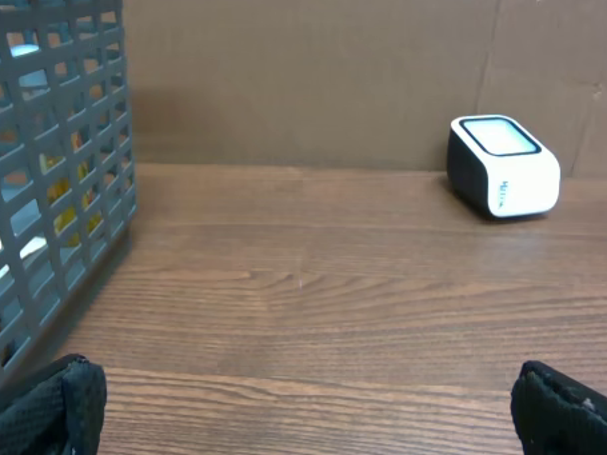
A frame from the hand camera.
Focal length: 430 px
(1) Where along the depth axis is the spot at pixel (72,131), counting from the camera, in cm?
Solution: Its depth is about 28.7 cm.
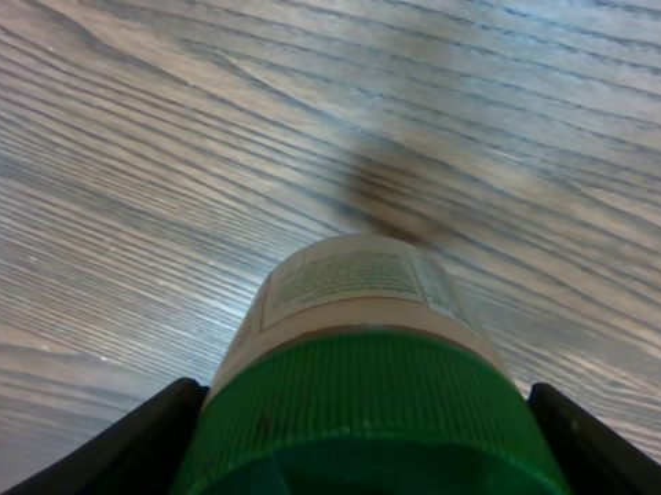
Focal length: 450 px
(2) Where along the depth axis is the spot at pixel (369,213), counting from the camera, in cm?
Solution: Its depth is about 18.1 cm.
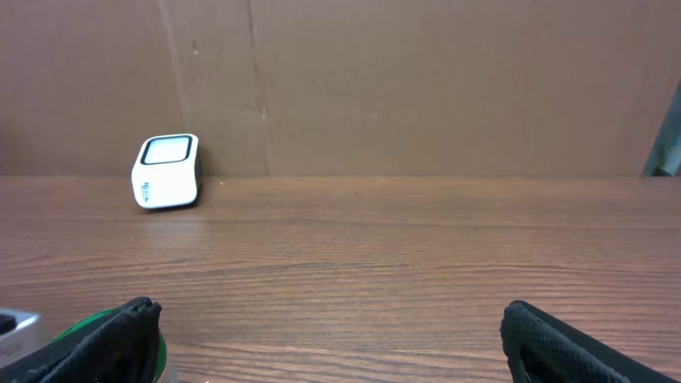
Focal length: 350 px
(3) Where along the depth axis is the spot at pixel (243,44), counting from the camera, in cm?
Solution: Its depth is about 55.6 cm.
